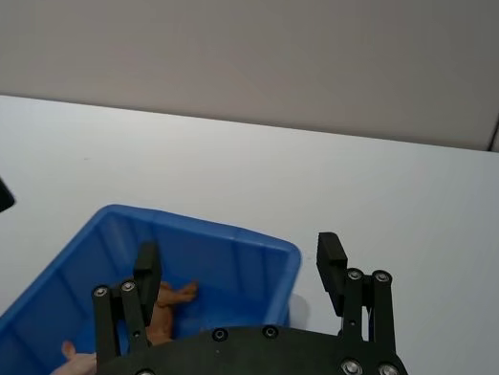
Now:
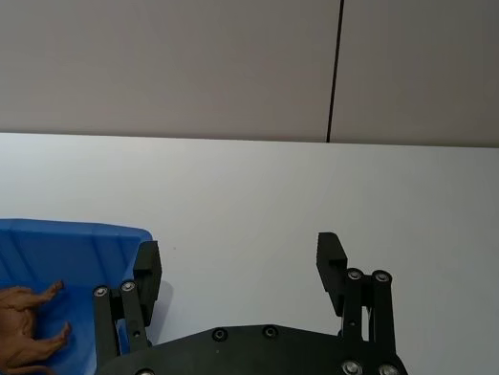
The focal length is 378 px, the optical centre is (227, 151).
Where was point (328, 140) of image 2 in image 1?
[490, 148]
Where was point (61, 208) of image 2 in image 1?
[189, 197]
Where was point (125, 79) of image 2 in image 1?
[258, 66]
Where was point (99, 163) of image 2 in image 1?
[225, 152]
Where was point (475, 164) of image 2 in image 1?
out of view
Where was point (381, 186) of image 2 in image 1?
out of view
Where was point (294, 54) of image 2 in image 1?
[466, 45]
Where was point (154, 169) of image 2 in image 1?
[283, 165]
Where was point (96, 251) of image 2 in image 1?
[235, 257]
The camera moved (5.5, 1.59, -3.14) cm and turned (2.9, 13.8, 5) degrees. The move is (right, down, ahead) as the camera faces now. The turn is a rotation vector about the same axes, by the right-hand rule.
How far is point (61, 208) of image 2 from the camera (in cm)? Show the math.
Same point in image 1: (189, 197)
Lens distortion: small
Without the rotation = (189, 197) rotated by (-2.9, -13.8, -5) degrees = (98, 227)
Shift in x = 98 - 61 = 37 px
Pixels from centre = 98 - 227 = -129 px
Depth = (focal length * move right - pixels from centre * move ahead) / shift = (378 * 5.5 - (-129) * (-3.14)) / 37 = (2079 - 405.06) / 37 = 1673.94 / 37 = 45.2 cm
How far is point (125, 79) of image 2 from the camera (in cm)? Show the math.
Same point in image 1: (258, 66)
Lens distortion: small
Without the rotation = (258, 66) rotated by (-2.9, -13.8, -5) degrees = (160, 87)
Shift in x = 160 - 125 = 35 px
Pixels from centre = 160 - 227 = -67 px
Depth = (focal length * move right - pixels from centre * move ahead) / shift = (378 * 5.5 - (-67) * (-3.14)) / 35 = (2079 - 210.38) / 35 = 1868.62 / 35 = 53.4 cm
